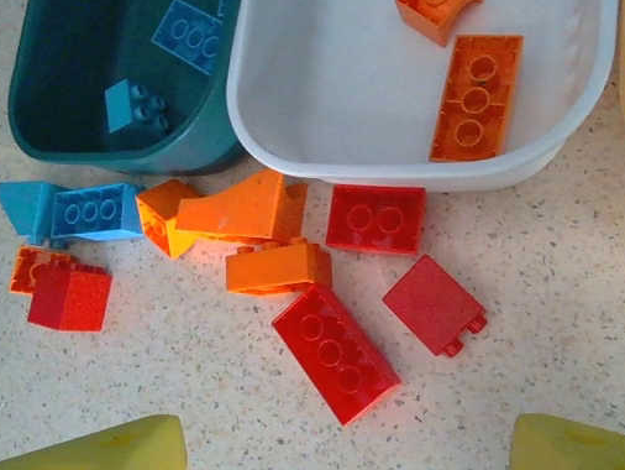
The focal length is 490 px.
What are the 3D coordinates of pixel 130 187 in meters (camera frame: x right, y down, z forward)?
(-0.115, -0.030, 0.314)

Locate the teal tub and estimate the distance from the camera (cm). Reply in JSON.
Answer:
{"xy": [90, 56], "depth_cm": 34.8}

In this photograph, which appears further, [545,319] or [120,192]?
[120,192]

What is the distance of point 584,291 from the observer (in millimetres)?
211

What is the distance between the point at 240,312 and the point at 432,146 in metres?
0.144

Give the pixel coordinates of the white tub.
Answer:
[350,161]

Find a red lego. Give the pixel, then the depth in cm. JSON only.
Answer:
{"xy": [335, 353], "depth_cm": 23.3}

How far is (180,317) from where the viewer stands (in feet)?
0.996

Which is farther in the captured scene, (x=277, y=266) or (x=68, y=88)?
(x=68, y=88)

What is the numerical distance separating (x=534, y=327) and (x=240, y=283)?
14.6cm

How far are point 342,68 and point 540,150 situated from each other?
146 millimetres

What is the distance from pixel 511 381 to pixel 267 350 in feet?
0.430

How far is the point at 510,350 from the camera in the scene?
0.718ft

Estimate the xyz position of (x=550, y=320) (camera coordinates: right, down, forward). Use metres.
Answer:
(0.109, 0.039, 0.214)

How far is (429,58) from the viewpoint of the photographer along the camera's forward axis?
0.860 ft

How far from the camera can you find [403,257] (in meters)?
0.250

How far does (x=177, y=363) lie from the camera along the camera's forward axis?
0.979 ft

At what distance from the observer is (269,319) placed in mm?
277

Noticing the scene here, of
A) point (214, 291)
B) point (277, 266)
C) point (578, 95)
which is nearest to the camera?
point (578, 95)

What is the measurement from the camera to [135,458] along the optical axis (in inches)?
2.87
